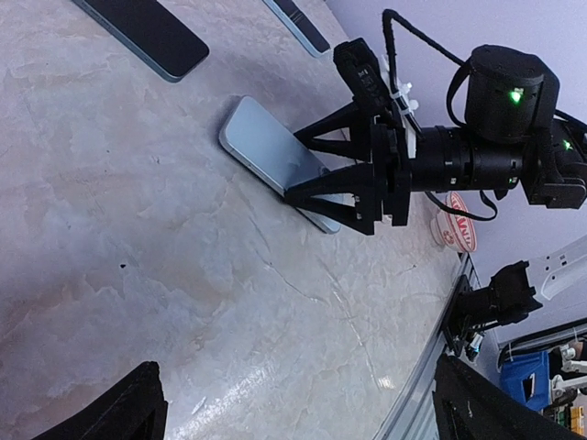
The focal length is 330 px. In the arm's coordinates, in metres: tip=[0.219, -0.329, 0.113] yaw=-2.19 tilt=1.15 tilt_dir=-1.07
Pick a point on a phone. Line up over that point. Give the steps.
Phone: at (141, 23)
Spot straight below the gripper: (168, 377)
Offset right in the picture: about -0.092 m
Offset up in the picture: about 0.258 m
Picture right, in the arm's axes = (cos(yaw), sin(yaw)) = (cos(-2.19), sin(-2.19)) = (-0.580, -0.814)
Picture up, in the arm's axes = (-sin(yaw), cos(yaw)) = (0.814, -0.580)
Move = offset right * picture right + offset up * picture up = -0.092 * (-0.580, -0.814) + 0.258 * (0.814, -0.580) = (0.263, -0.075) m
Target = tip + move = (0.219, -0.329) + (0.263, -0.075) = (0.482, -0.404) m
Length of the move = sqrt(0.263^2 + (-0.075)^2) = 0.273 m
Lined up already (within 0.02 m)? 0.273 >= 0.02, so no
